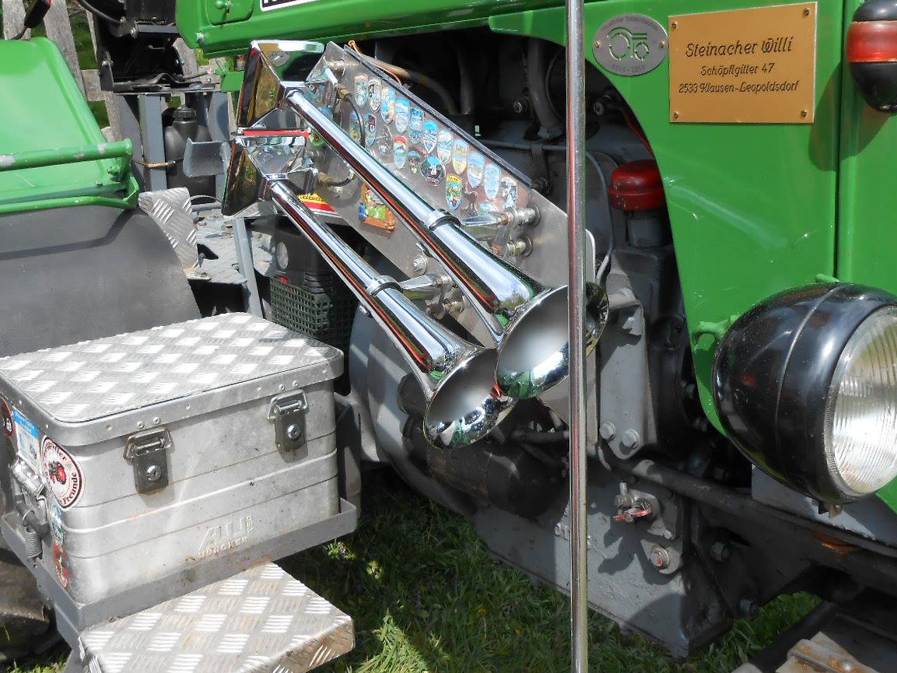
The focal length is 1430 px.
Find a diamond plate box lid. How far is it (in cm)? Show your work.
Pixel: (163, 373)
Edges: (4, 393), (338, 351)
Apparent size = √((338 − 4)² + (393 − 351)²) = 337 px
Real size ≈ 43.5 cm
Depth = focal length × real size ÷ apparent size = 1430 × 43.5 ÷ 337 = 184.6 cm
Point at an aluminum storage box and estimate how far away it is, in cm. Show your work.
Pixel: (169, 448)
Edges: (18, 485), (331, 408)
Apparent size = √((331 − 18)² + (485 − 408)²) = 322 px
Real size ≈ 40.7 cm
Depth = focal length × real size ÷ apparent size = 1430 × 40.7 ÷ 322 = 180.7 cm
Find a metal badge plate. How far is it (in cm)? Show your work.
Pixel: (744, 65)
Edges: (669, 77), (814, 54)
Apparent size = √((814 − 669)² + (77 − 54)²) = 147 px
Real size ≈ 15.8 cm
Depth = focal length × real size ÷ apparent size = 1430 × 15.8 ÷ 147 = 153.7 cm
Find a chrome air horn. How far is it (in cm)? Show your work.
Pixel: (474, 271)
Edges: (250, 59), (566, 363)
Apparent size = √((566 − 250)² + (363 − 59)²) = 438 px
Real size ≈ 51.3 cm
Depth = focal length × real size ÷ apparent size = 1430 × 51.3 ÷ 438 = 167.5 cm
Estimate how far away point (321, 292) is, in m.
2.25
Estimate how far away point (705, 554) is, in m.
1.84
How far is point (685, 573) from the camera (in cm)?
185.2
